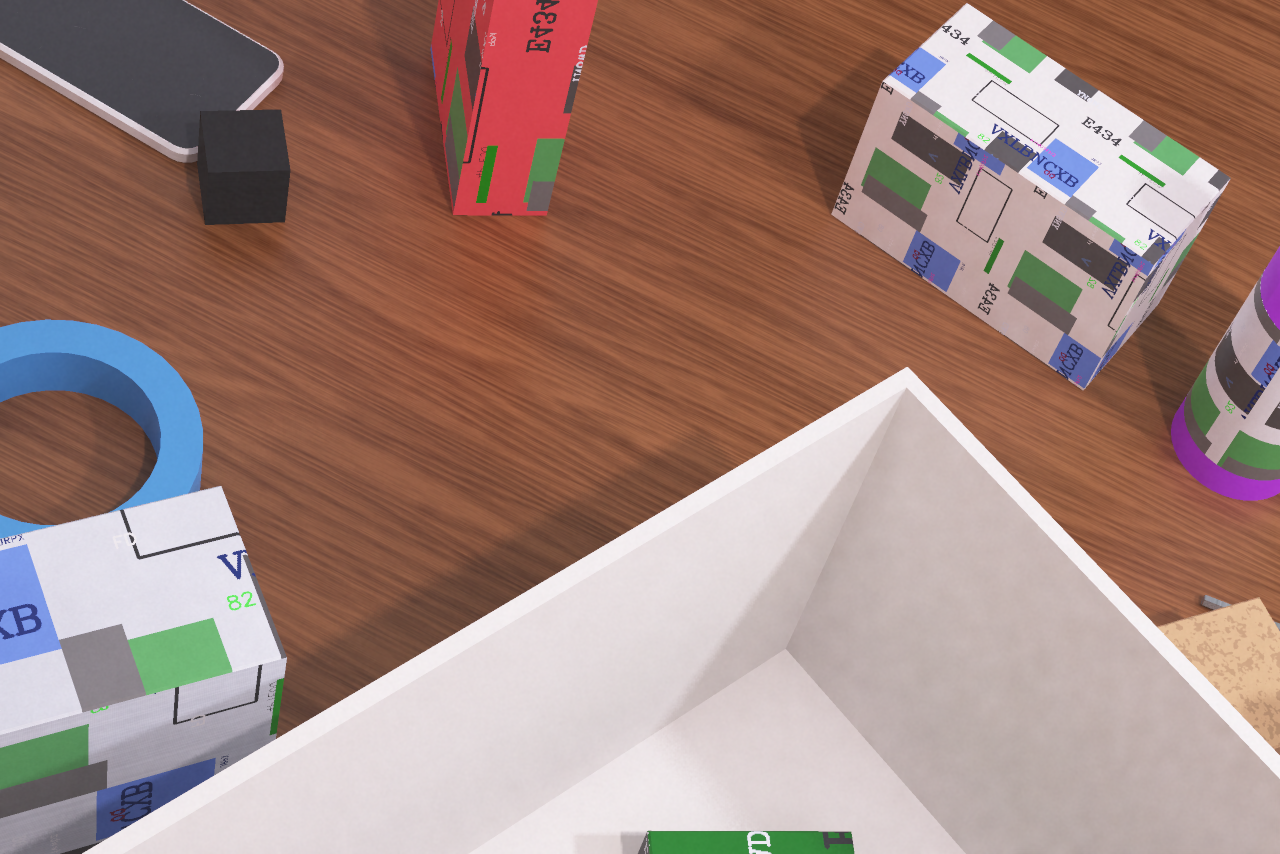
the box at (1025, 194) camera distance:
97.0 cm
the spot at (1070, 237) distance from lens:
96.9 cm
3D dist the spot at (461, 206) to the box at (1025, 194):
22.9 cm
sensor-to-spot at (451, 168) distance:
101.0 cm
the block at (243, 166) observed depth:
96.2 cm
